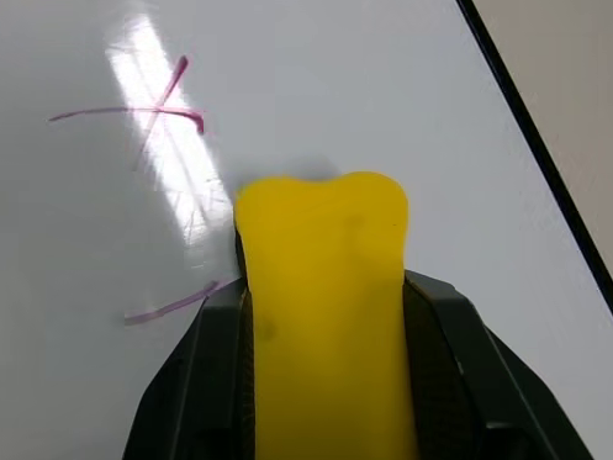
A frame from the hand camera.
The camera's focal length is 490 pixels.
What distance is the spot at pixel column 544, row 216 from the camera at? Approx. 0.130 meters.
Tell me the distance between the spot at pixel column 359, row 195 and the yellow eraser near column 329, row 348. Approx. 0.030 meters.
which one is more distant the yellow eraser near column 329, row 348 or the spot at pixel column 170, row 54 The spot at pixel column 170, row 54.
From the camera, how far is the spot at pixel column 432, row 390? Approx. 0.074 meters.
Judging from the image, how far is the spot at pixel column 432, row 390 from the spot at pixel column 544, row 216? Approx. 0.076 meters.
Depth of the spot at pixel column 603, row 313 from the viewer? Approx. 0.127 meters.
